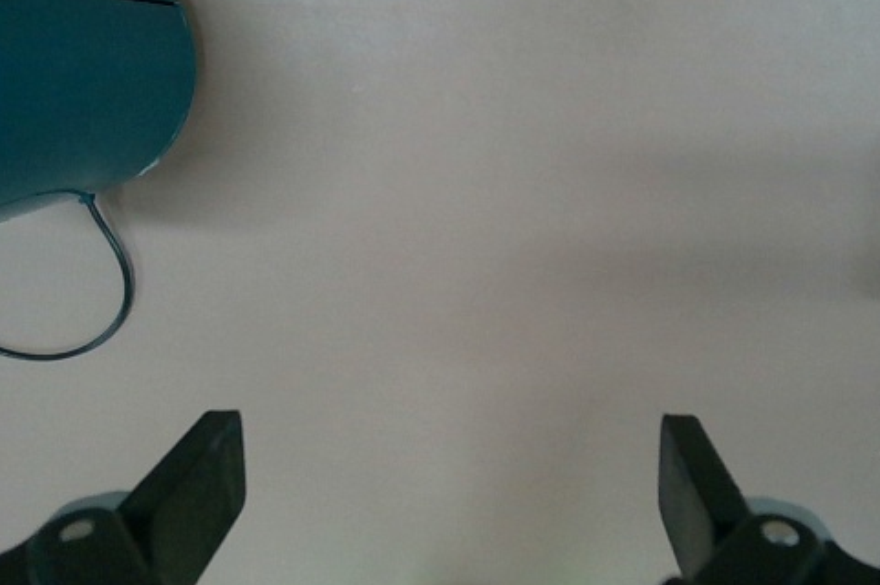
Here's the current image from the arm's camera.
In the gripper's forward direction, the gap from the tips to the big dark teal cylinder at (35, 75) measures 24.7 centimeters.
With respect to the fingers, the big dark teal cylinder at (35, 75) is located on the left.
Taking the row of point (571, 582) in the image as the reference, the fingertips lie above it.
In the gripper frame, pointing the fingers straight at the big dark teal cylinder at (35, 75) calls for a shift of 25.3 centimeters left and 10.8 centimeters up.
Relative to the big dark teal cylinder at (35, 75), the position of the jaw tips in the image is lower.
